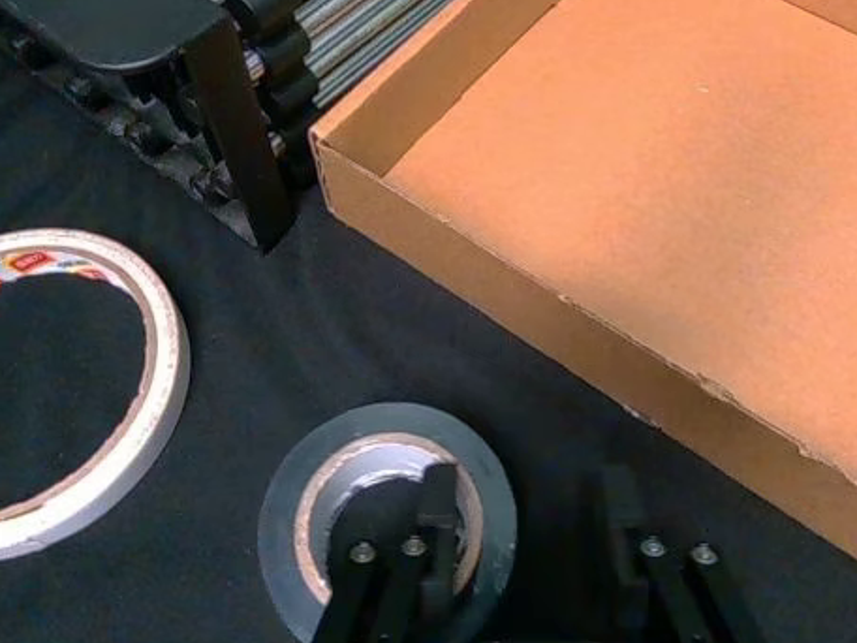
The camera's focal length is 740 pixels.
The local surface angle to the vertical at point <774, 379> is 89 degrees.
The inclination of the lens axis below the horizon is 63 degrees.
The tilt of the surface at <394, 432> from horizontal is 6 degrees.
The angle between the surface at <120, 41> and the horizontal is 2 degrees.
